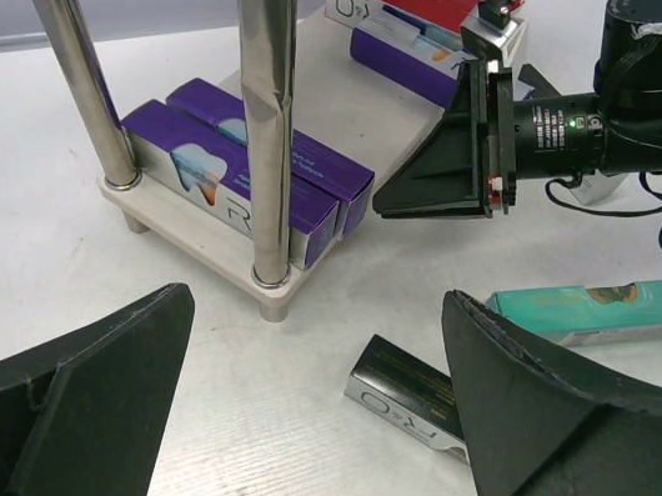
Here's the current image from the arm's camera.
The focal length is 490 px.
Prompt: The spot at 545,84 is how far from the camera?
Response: I'd estimate 56.8 cm.

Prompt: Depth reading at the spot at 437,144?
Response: Roughly 34.3 cm.

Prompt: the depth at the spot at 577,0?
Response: About 78.4 cm from the camera.

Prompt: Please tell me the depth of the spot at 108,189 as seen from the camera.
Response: Estimated at 40.7 cm.

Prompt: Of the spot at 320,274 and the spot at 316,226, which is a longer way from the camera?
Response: The spot at 320,274 is further away.

